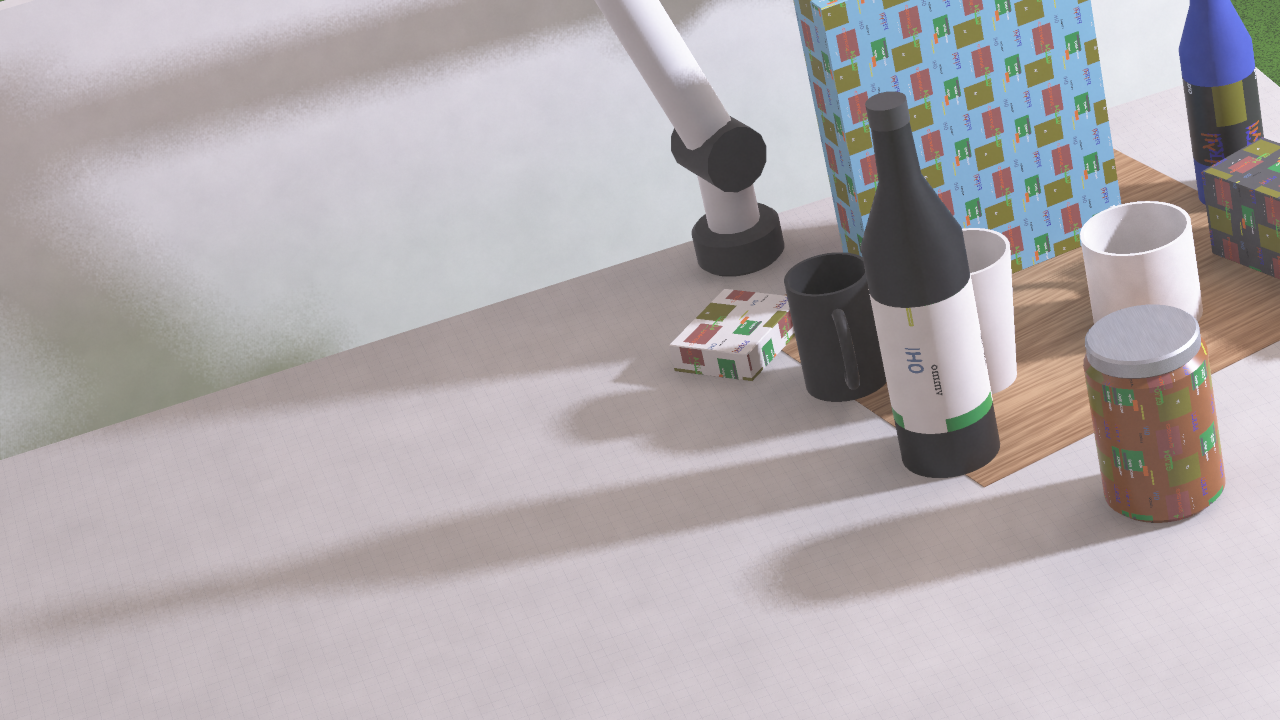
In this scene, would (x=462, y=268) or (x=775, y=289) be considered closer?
(x=775, y=289)

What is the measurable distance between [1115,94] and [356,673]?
1.088 m

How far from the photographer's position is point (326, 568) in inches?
101.98

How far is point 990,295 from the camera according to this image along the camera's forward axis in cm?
256.0

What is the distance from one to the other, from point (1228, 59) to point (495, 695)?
82.4 cm

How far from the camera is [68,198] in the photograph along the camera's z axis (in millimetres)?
2933

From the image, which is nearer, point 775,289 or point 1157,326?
point 1157,326

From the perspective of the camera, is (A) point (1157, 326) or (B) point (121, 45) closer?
(A) point (1157, 326)

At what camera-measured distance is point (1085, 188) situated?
276.0cm

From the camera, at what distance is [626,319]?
2837mm

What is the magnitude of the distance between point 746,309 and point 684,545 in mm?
305

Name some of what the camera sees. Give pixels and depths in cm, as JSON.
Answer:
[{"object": "box", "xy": [734, 335], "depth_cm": 272.0}, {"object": "jar", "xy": [1153, 413], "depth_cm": 235.8}]

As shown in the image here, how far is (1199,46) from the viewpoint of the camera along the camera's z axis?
8.925 feet

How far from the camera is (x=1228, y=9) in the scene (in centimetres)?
271.5

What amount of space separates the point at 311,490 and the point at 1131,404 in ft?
2.312

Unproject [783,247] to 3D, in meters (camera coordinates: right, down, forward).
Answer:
(0.124, -0.097, 2.878)

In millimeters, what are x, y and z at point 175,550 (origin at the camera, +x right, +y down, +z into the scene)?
(-370, 152, 2660)

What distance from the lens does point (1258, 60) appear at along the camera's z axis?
4830 millimetres
